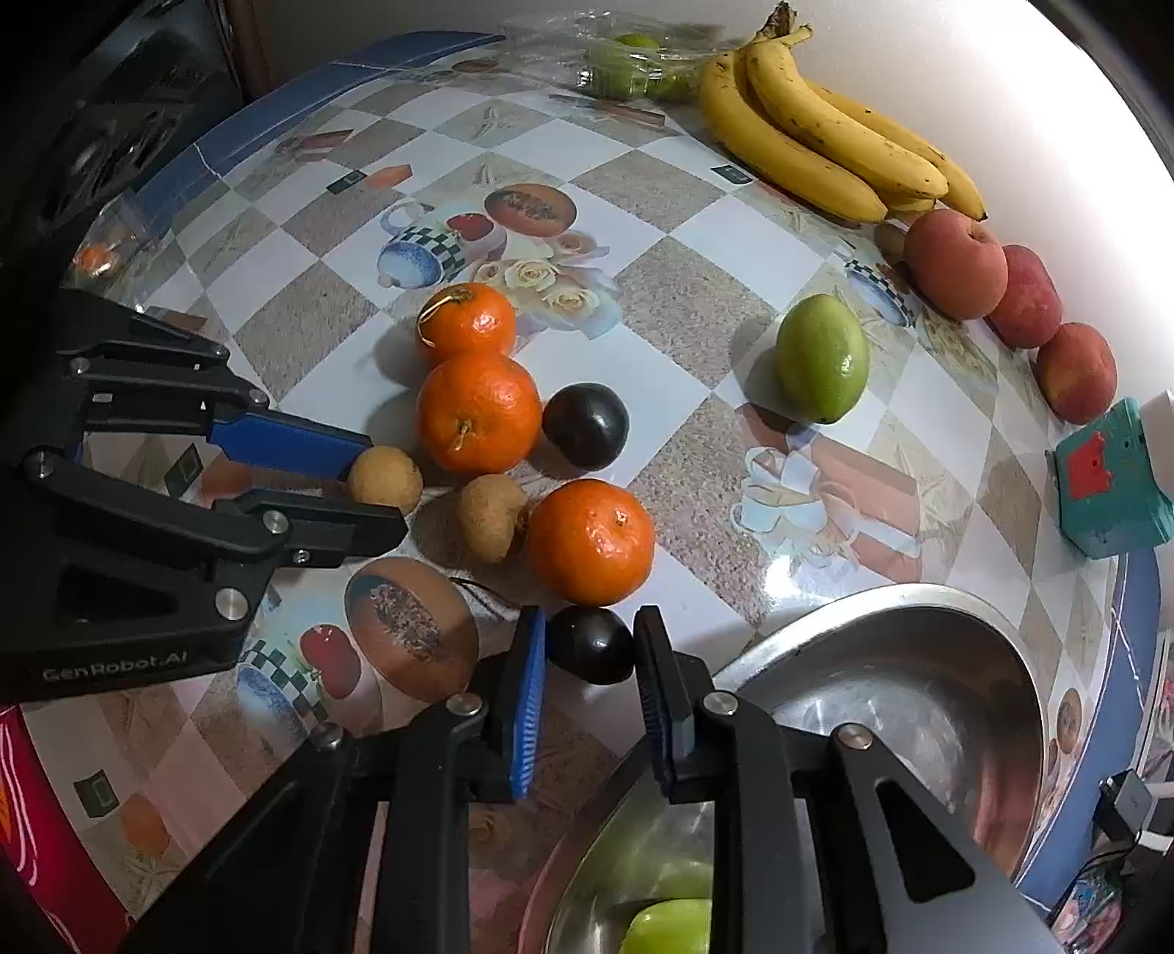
Query: In the real world, how wide is the small brown fruit at x=491, y=505?
Result: approx. 1.9 centimetres
Query: What's the 3D distance the green fruit at x=821, y=349 to the steel bowl at x=923, y=664?
Result: approx. 12.8 centimetres
Query: The green fruit at x=821, y=349 is how far from the camera?
Result: approx. 14.1 centimetres
Query: Need depth of the small brown fruit at x=491, y=505 from the camera.
Result: approx. 12.8 centimetres
